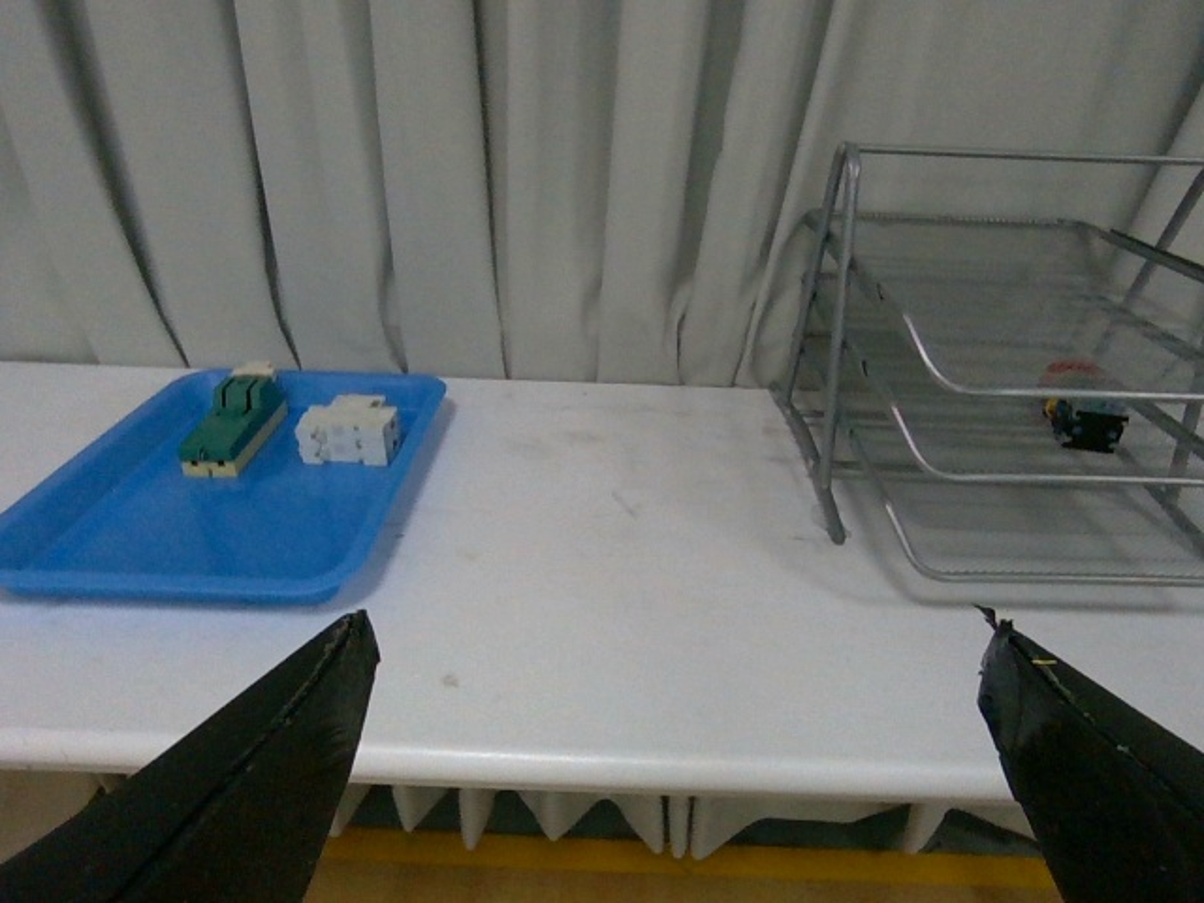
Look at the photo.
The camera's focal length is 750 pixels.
the white blocky component located at (350, 431) - width = 83 mm.
the white blocky component located at (350, 431) observed depth = 628 mm.
the green switch block located at (234, 422) camera range = 638 mm.
range to the blue plastic tray located at (132, 546) = 538 mm.
